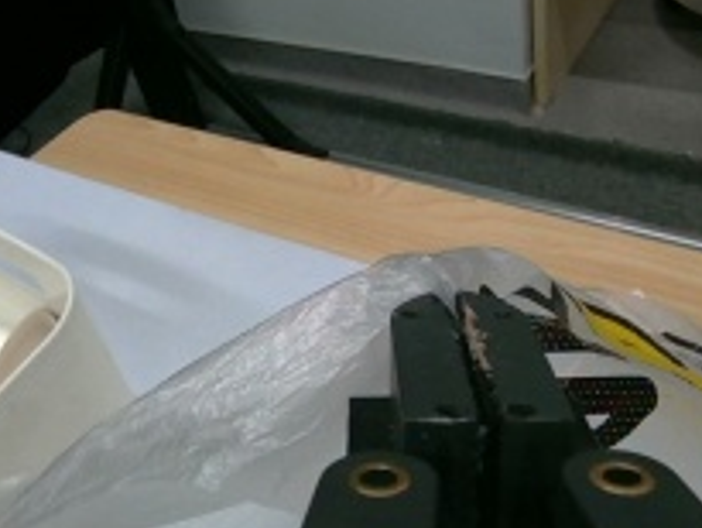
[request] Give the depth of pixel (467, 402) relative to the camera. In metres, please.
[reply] 0.08
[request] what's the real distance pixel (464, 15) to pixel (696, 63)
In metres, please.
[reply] 0.50
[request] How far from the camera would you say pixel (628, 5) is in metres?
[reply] 1.73
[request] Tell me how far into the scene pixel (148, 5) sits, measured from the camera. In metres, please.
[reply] 1.41
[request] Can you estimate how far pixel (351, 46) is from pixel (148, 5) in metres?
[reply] 0.46
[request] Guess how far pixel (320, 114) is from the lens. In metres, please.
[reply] 1.66
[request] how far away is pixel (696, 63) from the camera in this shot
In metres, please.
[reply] 1.52
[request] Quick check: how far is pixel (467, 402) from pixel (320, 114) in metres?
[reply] 1.62
